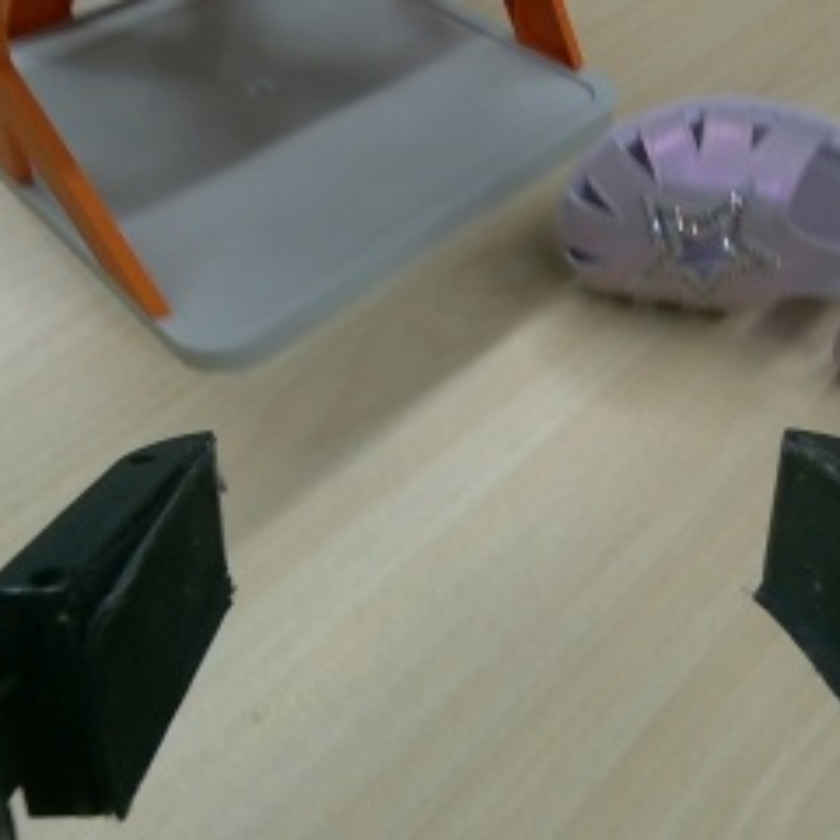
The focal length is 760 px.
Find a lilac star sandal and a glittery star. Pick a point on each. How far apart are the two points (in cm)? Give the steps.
Lilac star sandal: at (740, 204), depth ≈ 23.7 cm
Glittery star: at (708, 253), depth ≈ 24.8 cm
Difference across the image ≈ 1.5 cm
Depth difference = 24.8 - 23.7 = 1.1 cm
Distance = sqrt(difference across the image^2 + depth difference^2) = sqrt(1.5^2 + 1.1^2) = 1.9 cm
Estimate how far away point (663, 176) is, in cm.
24.3
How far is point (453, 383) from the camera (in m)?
0.268
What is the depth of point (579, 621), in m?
0.218
